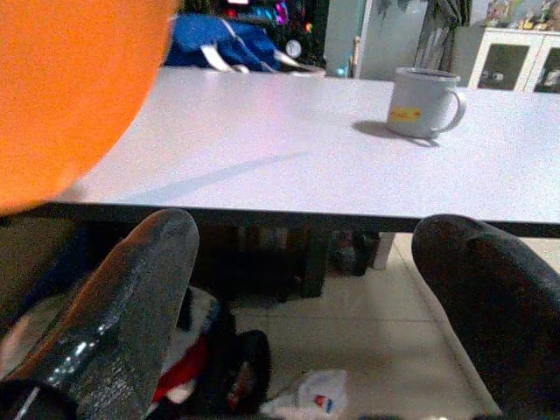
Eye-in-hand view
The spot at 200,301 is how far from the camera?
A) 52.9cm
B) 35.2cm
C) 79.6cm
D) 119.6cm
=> C
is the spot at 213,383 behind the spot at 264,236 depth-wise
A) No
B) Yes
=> A
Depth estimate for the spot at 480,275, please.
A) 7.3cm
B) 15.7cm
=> A
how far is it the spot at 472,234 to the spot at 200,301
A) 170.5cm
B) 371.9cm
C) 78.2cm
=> C
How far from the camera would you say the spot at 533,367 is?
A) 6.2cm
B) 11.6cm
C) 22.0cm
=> A
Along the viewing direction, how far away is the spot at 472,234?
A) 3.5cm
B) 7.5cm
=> B
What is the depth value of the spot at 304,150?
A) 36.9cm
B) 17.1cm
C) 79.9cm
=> A
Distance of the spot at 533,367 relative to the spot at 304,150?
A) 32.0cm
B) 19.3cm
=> A
